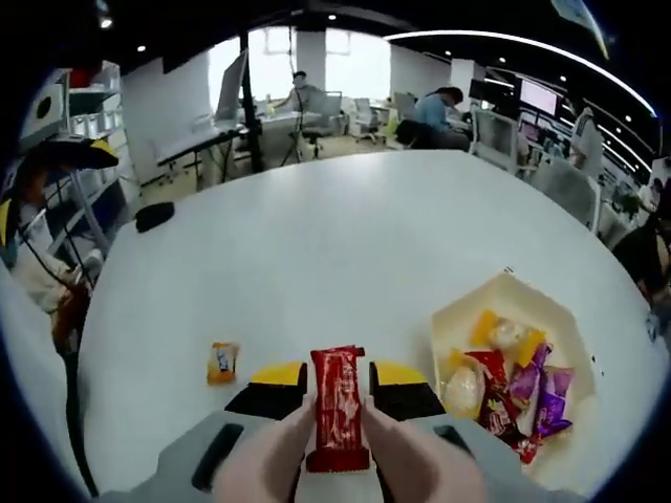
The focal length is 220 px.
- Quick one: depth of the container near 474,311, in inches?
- 7.1 inches
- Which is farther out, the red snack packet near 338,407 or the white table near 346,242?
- the white table
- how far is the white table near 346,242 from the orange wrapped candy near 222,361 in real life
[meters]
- 0.193 meters
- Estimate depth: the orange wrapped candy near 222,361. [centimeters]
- 14.8 centimeters
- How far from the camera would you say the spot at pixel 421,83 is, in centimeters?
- 414.0 centimeters
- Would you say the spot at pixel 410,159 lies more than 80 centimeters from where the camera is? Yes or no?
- no
